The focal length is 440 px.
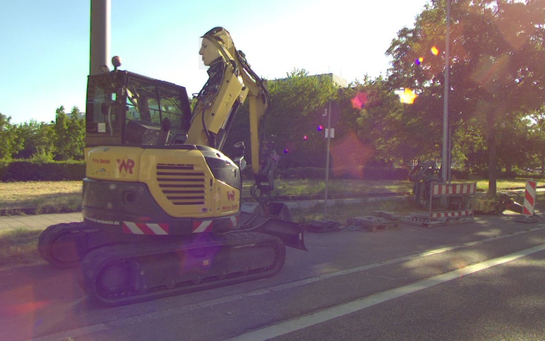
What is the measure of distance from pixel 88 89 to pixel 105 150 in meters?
1.03

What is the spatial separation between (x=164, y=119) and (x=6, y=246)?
3.52 meters

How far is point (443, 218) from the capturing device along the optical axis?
40.2ft

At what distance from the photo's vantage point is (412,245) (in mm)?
9029

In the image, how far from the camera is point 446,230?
11047mm

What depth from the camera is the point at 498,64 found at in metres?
17.6

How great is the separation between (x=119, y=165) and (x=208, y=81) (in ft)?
6.34

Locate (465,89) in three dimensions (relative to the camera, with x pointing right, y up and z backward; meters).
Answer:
(8.95, 3.65, -20.97)

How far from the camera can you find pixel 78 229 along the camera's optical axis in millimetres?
6096

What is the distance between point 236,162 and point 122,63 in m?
2.03

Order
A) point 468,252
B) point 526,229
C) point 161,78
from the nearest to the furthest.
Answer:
point 161,78 → point 468,252 → point 526,229

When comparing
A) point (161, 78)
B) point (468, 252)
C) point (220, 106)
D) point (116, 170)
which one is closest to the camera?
point (116, 170)

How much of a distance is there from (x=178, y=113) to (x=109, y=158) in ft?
3.74

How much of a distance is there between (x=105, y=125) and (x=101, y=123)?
3.5 inches

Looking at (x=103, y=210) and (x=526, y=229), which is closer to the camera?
(x=103, y=210)

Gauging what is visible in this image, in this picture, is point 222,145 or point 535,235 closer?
point 222,145

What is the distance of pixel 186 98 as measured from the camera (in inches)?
240

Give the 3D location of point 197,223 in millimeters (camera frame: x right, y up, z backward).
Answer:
(-940, -628, -5324)

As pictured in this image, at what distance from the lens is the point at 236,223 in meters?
6.73

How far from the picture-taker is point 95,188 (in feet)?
17.5

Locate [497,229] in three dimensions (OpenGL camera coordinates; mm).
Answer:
(5826, -1481, -11744)

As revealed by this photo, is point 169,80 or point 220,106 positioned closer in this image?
point 169,80

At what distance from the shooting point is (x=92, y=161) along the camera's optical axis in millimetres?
5485
